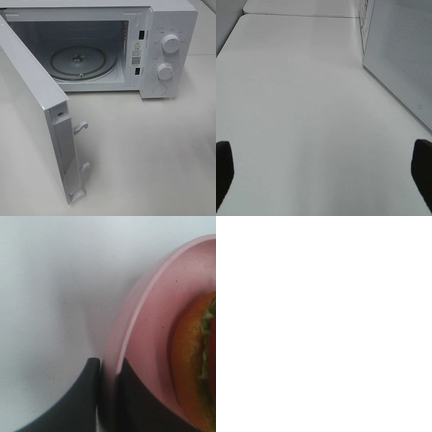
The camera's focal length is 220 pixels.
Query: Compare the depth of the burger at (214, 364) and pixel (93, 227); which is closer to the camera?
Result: burger at (214, 364)
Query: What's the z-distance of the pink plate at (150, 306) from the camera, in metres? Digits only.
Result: 0.150
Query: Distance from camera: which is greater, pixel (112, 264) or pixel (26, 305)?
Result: pixel (112, 264)
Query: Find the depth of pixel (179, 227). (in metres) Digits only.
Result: 0.247
